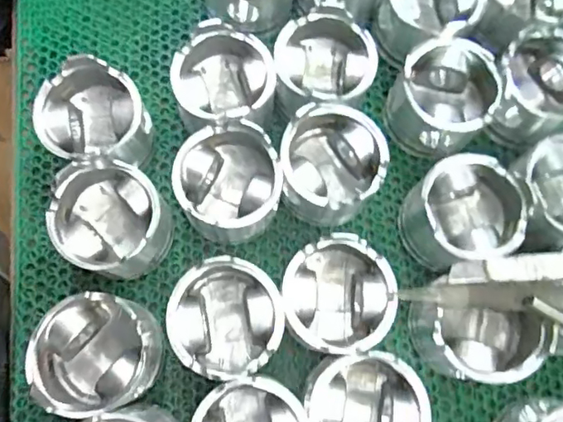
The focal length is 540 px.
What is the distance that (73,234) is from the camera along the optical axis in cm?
44.5

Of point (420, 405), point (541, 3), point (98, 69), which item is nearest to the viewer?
point (420, 405)

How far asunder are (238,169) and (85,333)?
19.7 centimetres

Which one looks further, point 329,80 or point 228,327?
point 329,80

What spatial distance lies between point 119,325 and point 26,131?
0.22 m

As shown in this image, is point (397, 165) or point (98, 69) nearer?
point (98, 69)

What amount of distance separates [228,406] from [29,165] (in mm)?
298

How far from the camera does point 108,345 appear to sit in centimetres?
47.7

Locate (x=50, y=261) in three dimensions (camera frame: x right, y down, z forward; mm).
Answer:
(-217, 48, 506)

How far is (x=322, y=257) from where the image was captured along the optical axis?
1.610 ft

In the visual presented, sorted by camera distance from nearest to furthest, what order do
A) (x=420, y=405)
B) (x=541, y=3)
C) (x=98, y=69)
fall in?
1. (x=420, y=405)
2. (x=98, y=69)
3. (x=541, y=3)

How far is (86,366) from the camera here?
0.47 metres

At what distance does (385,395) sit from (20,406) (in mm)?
318

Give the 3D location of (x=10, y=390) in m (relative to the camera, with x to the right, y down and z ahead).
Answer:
(-0.243, 0.160, 0.482)

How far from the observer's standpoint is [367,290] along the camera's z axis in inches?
17.81

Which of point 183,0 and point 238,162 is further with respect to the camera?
point 183,0

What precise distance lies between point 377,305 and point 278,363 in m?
0.11

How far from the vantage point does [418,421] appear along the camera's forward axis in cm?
42.4

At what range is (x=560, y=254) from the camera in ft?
1.45

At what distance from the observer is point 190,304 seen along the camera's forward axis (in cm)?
44.8

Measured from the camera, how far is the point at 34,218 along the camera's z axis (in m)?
0.51

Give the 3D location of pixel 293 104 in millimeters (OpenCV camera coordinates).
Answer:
(10, -94, 477)

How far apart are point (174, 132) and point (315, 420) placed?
11.89 inches
